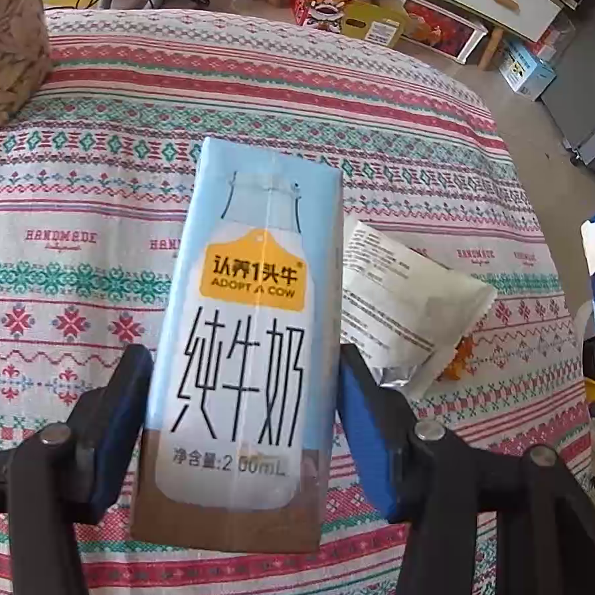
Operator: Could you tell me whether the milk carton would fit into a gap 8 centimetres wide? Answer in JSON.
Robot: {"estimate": true}
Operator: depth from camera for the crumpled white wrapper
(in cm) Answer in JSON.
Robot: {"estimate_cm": 20.2}
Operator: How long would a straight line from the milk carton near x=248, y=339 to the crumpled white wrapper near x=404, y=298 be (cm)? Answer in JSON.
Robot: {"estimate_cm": 13.4}
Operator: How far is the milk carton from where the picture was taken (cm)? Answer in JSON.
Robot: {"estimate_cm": 9.8}
